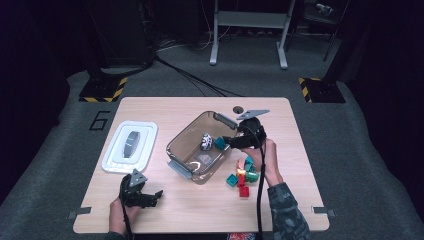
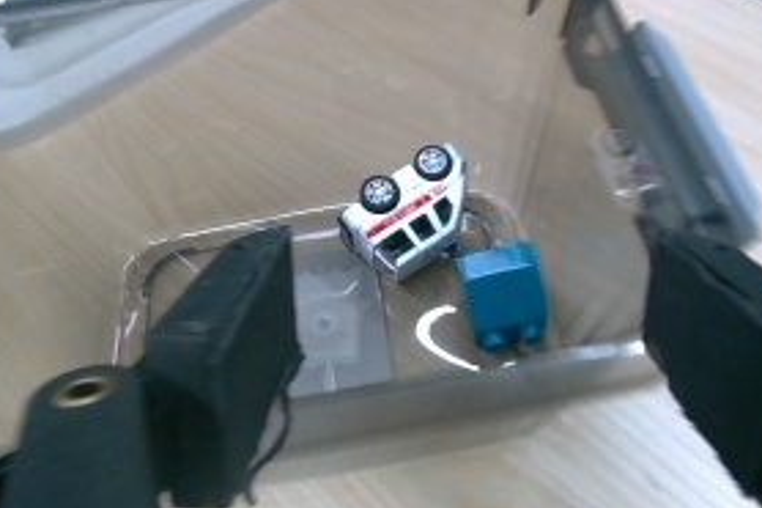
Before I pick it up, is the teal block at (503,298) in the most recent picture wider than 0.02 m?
yes

